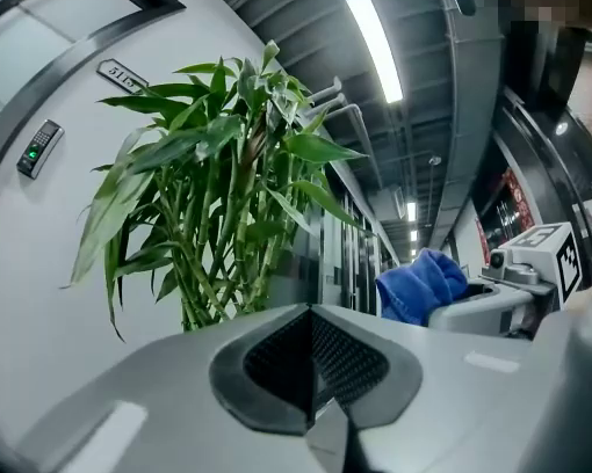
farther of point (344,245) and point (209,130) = Point (344,245)
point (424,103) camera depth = 1.54 metres
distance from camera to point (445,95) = 1.34 metres
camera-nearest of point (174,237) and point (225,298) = Point (174,237)
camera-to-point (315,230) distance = 1.57 metres
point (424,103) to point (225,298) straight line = 2.81 metres
